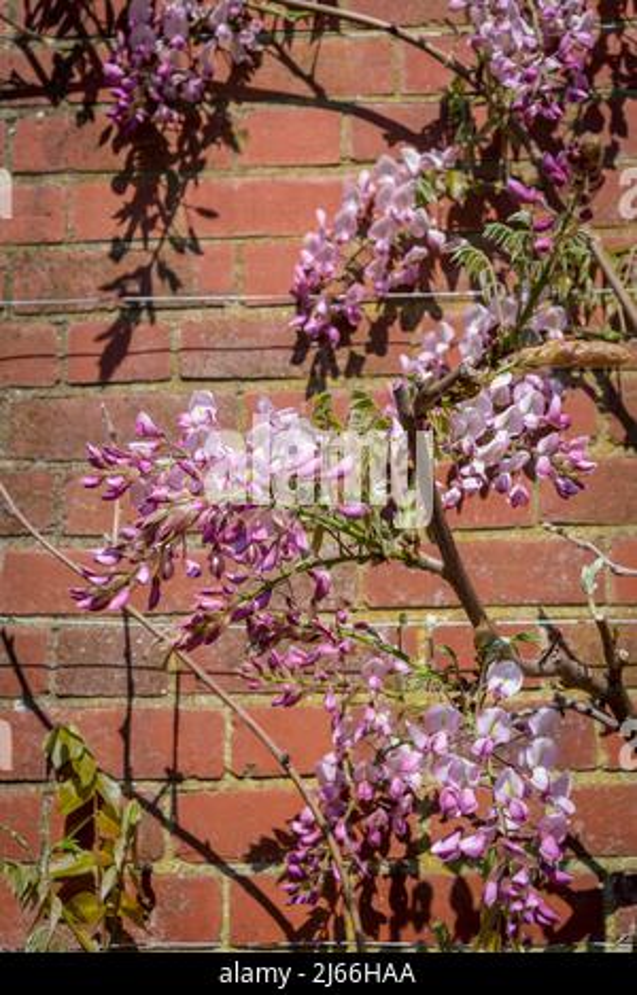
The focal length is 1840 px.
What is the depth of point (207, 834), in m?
2.00
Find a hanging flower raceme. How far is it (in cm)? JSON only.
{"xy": [219, 514], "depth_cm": 161.0}
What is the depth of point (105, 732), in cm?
202.2
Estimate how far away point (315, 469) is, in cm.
161.9
